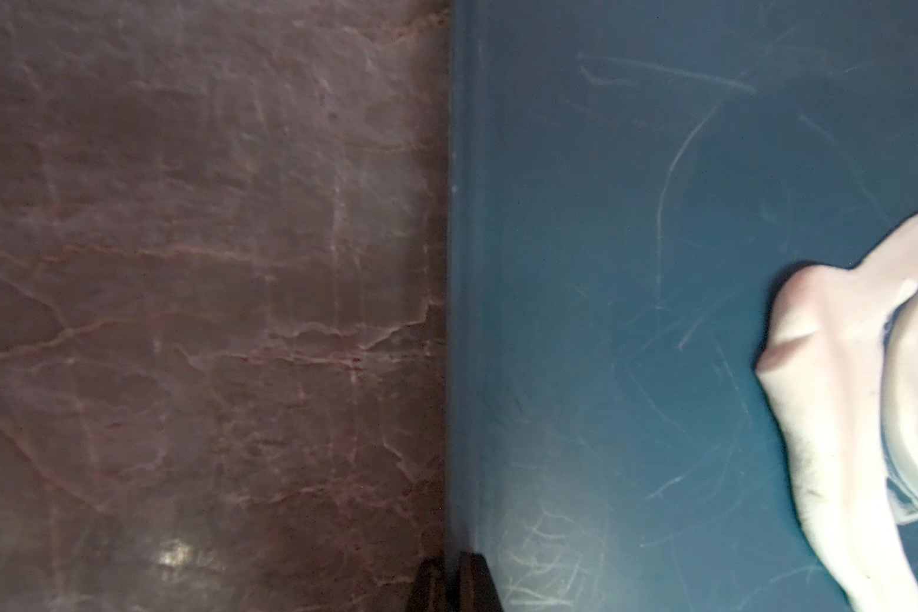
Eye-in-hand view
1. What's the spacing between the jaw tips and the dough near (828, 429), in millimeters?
107 millimeters from the fingertips.
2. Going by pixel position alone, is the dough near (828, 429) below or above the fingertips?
In the camera image, the dough near (828, 429) is above the fingertips.
